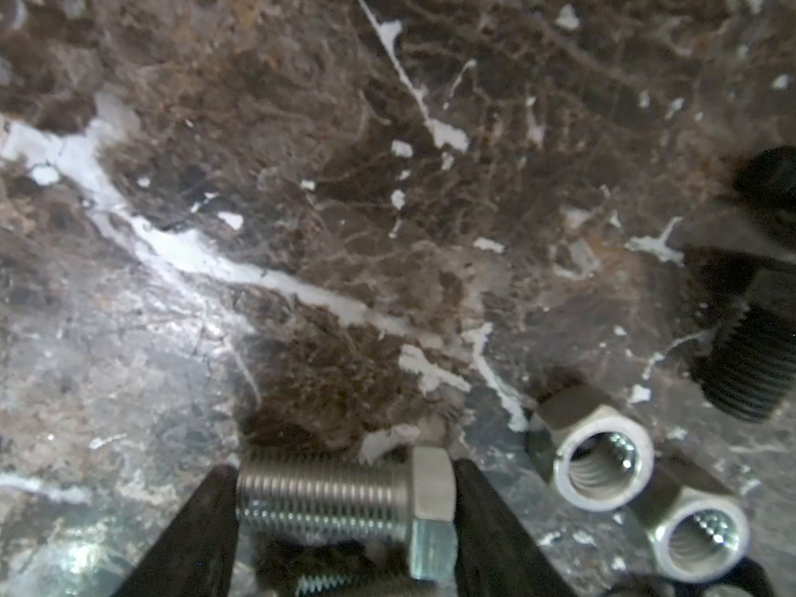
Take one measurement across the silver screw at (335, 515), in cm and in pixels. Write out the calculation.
Actual size: about 4.8 cm
Endpoints: (239, 519), (454, 512)
Size in pixels = sqrt((454 - 239)^2 + (519 - 512)^2) = 215 px
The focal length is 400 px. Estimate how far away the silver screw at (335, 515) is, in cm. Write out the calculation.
Depth = focal length * actual size / size in pixels = 400 * 4.8 / 215 = 8.9 cm
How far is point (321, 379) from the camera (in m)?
0.100
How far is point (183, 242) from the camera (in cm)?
9.3
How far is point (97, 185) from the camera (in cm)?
9.0
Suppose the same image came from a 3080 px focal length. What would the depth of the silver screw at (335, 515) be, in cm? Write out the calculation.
Depth = focal length * actual size / size in pixels = 3080 * 4.8 / 215 = 68.8 cm
